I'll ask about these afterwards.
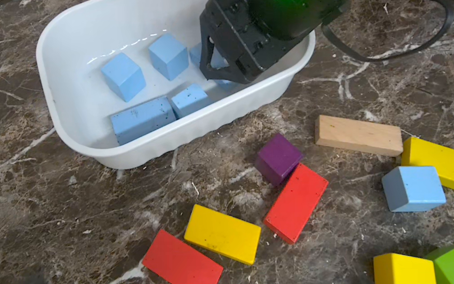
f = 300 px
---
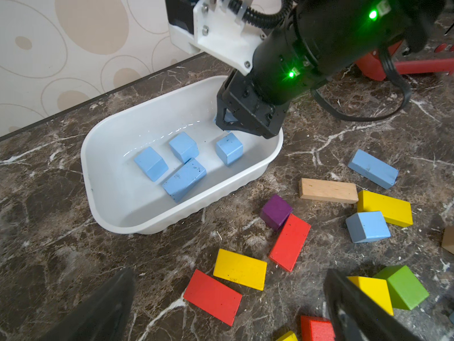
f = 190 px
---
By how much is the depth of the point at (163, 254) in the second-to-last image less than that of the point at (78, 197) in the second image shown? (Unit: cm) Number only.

3.9

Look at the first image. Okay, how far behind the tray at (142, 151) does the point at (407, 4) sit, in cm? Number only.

14.1

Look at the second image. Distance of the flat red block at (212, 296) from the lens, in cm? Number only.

21.2

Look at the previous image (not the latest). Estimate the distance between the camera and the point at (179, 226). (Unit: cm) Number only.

27.1

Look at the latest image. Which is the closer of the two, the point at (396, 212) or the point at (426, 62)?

point at (396, 212)

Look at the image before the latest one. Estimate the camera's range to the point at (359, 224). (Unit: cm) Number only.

28.2

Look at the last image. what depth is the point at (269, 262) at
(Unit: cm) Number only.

23.9

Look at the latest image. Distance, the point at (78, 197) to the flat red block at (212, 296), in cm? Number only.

23.7

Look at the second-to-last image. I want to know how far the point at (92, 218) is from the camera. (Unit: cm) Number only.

26.9

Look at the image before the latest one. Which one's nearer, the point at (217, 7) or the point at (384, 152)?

point at (217, 7)

